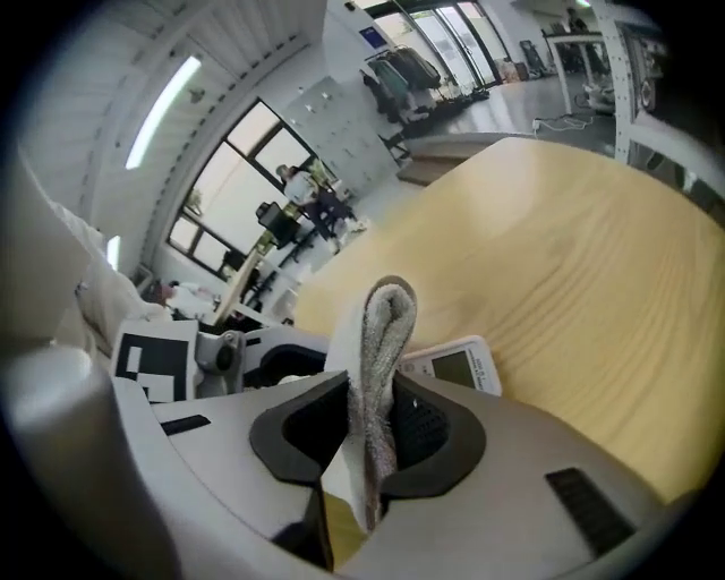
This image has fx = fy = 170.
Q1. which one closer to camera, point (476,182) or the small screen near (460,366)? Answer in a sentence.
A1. Of point (476,182) and the small screen near (460,366), the one in front from the camera's view is the small screen near (460,366).

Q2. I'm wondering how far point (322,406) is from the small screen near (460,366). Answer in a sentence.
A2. A straight line from the small screen near (460,366) to point (322,406) would be 3.5 inches long.

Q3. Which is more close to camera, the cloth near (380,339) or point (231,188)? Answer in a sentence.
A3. Looking at the cloth near (380,339) and point (231,188), the camera sits closer to the cloth near (380,339).

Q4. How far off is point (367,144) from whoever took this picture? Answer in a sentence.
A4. Point (367,144) sits 85.9 inches from the camera.

